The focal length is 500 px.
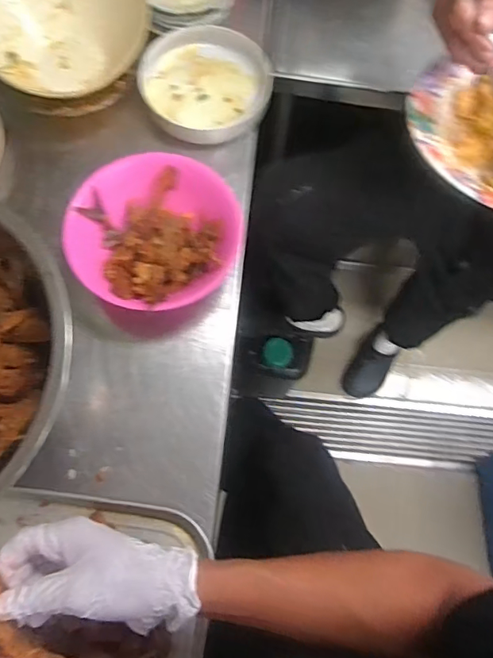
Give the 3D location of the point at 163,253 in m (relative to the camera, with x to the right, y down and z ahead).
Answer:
(-0.104, -0.095, 0.628)

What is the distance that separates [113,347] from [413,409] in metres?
1.09

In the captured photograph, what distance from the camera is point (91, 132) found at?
2.375 feet

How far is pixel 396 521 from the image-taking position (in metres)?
1.43

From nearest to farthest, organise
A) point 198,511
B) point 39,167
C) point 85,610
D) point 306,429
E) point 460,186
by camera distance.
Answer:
1. point 85,610
2. point 460,186
3. point 198,511
4. point 39,167
5. point 306,429

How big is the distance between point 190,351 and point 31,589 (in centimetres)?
33.6

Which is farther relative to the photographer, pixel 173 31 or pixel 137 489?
pixel 173 31

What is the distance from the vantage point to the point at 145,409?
623 millimetres

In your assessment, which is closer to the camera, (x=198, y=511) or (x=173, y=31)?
(x=198, y=511)

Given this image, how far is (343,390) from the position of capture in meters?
1.46

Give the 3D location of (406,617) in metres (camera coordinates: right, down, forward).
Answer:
(0.117, 0.211, 0.360)

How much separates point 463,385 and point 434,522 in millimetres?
406

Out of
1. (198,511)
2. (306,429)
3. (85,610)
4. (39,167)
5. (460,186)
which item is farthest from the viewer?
(306,429)

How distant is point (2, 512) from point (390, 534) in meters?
1.18

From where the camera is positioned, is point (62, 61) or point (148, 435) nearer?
point (148, 435)

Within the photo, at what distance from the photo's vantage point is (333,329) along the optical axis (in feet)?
3.58

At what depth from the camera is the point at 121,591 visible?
36.4cm

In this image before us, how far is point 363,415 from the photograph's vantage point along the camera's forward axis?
1.48 meters

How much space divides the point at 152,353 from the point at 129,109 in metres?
0.36

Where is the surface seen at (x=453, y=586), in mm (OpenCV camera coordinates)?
(152, 189, 360)

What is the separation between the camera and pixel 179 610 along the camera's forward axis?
372 mm

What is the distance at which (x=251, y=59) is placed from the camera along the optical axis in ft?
2.49

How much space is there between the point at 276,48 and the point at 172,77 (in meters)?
0.19
